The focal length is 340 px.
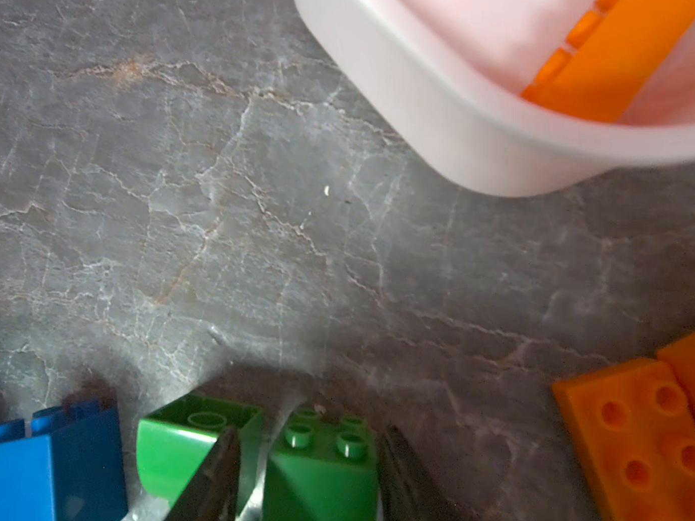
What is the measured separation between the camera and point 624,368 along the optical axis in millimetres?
123

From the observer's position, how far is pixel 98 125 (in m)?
0.142

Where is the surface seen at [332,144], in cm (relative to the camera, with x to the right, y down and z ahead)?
(-0.7, -4.5, 13.9)

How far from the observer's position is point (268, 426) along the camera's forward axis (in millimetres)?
126

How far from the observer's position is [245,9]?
147 millimetres

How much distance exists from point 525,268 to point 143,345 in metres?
0.151

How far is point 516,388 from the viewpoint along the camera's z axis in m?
0.128

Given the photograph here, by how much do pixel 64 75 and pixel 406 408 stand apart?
20.6 cm

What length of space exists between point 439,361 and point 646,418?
6.0 cm

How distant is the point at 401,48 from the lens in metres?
0.075

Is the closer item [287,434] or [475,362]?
[287,434]

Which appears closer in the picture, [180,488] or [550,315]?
[180,488]

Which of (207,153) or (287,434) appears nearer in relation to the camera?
(287,434)

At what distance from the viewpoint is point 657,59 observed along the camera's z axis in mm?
104

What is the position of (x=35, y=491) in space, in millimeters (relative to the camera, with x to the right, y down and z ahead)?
(-96, 67, 94)

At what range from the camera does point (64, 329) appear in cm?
13.1

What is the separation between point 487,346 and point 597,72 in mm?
85

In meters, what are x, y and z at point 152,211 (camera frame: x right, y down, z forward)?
(-0.085, -0.020, 0.137)

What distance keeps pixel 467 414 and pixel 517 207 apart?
73 millimetres

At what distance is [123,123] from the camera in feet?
0.465

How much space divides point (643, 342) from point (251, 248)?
0.143 m
